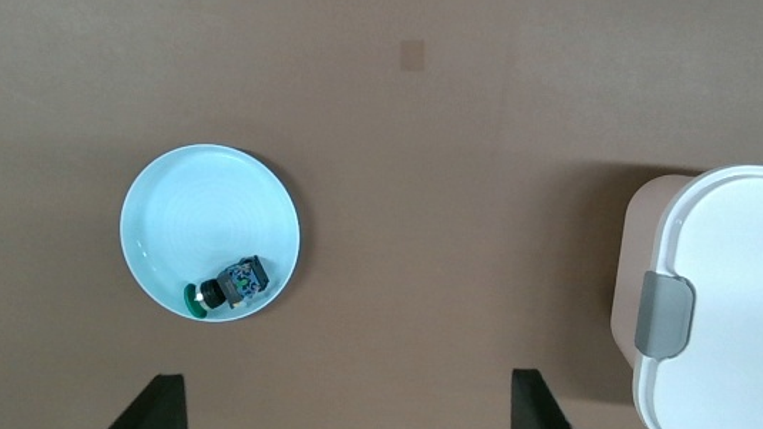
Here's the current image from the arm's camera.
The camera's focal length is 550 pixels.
To keep clear of the green cap located at x=227, y=285, which way should the gripper head, right or left, from the camera's view?
right
Sweeping your eyes across from the left edge, would the green cap located at x=227, y=285 be seen before or after the midpoint?
before
